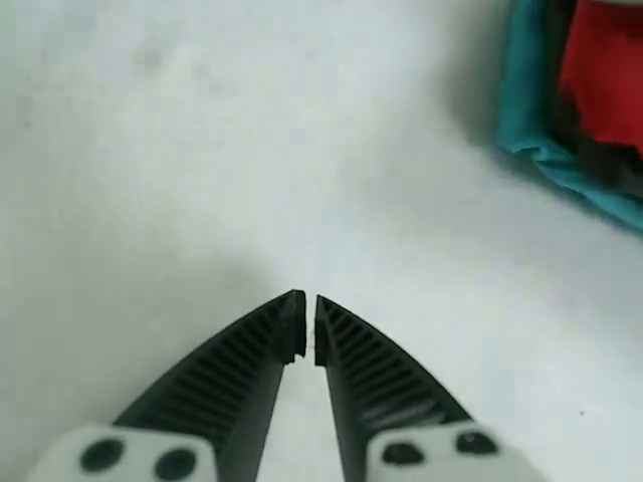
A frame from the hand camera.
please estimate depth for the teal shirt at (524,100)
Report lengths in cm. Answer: About 15.6 centimetres
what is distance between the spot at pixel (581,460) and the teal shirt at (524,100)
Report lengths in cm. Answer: About 12.3 centimetres
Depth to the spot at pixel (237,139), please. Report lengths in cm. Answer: About 15.9 centimetres
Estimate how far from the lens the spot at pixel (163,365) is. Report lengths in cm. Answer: About 13.9 centimetres
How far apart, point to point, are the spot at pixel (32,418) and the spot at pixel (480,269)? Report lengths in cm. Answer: About 14.9 centimetres
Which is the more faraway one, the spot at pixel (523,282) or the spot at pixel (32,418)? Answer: The spot at pixel (523,282)
